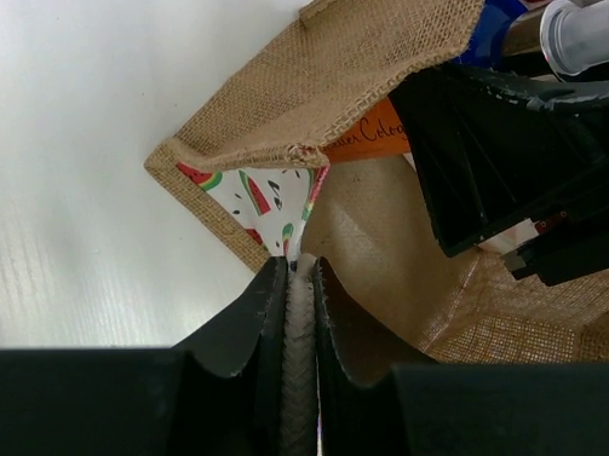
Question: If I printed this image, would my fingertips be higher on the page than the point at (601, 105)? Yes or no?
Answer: no

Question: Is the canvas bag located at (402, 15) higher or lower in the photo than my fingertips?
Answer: higher

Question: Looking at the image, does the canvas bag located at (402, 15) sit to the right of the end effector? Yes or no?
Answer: yes

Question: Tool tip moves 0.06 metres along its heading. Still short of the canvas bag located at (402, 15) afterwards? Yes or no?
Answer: yes

